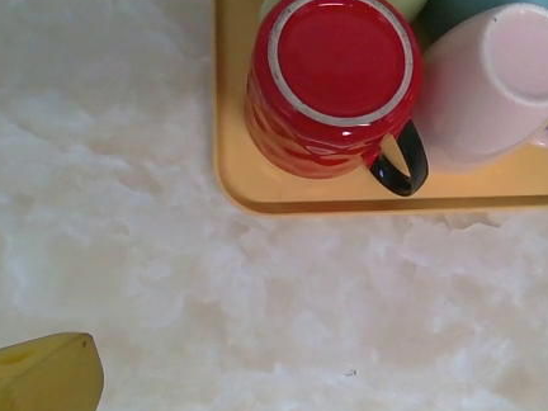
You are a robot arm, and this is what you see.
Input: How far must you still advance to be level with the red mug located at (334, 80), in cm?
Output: Approx. 16.0 cm
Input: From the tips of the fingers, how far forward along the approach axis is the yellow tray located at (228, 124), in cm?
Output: Approx. 21.8 cm
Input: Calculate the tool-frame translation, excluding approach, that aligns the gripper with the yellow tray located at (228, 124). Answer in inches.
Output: Left 2.9 in, down 1.3 in
